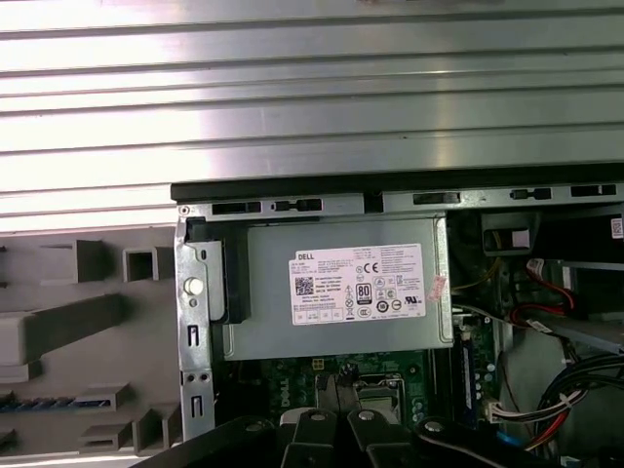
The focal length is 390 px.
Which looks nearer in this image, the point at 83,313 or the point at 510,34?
the point at 83,313

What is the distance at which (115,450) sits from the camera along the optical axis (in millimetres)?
358

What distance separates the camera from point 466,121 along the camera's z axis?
1.277 feet

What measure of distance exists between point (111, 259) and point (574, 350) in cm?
42.9

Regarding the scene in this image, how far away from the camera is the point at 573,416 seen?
15.07 inches

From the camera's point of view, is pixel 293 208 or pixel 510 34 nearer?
pixel 293 208

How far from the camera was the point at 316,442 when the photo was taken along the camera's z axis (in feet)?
0.308

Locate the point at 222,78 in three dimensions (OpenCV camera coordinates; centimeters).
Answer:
(-8.9, -16.0, 38.4)

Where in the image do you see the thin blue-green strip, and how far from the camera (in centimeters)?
(58, 401), 35.6 centimeters

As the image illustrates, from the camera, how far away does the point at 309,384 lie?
359mm

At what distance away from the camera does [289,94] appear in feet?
1.264

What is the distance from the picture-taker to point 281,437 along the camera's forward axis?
10.5cm

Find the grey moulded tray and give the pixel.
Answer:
(68,328)

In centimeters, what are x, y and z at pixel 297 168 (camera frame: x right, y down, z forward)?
(-1.4, -6.9, 38.3)

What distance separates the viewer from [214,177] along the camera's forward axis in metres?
0.381

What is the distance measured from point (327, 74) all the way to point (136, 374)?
1.144ft

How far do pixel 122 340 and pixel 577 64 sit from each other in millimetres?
535

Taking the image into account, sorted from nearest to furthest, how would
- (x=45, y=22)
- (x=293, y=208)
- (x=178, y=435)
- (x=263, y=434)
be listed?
1. (x=263, y=434)
2. (x=293, y=208)
3. (x=178, y=435)
4. (x=45, y=22)

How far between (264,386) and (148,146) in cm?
25.4
